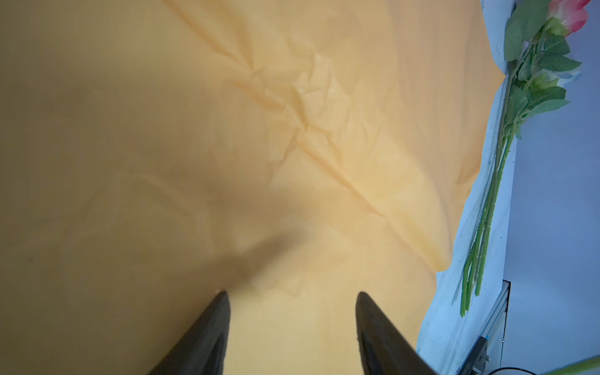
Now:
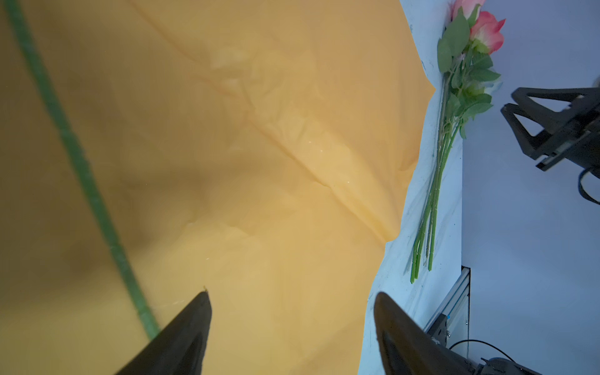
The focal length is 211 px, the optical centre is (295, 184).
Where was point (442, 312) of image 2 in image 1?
[481, 335]
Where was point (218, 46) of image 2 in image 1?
[261, 34]
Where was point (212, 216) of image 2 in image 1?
[248, 281]
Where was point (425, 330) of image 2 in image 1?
[465, 358]
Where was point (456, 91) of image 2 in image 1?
[522, 84]
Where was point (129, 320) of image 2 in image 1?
out of view
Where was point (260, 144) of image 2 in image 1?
[312, 173]
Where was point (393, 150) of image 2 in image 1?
[454, 162]
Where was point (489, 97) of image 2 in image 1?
[563, 90]
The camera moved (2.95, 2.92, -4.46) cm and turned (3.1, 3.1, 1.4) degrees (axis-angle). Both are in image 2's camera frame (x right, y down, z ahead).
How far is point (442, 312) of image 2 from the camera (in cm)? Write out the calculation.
Match in image 1: (481, 335)
Lens distortion: small, but non-square pixels can throw off triangulation
Estimated depth ≈ 46.1 cm
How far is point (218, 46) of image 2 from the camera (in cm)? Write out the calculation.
Match in image 1: (261, 34)
Lens distortion: small, but non-square pixels can throw off triangulation
Estimated depth ≈ 13.7 cm
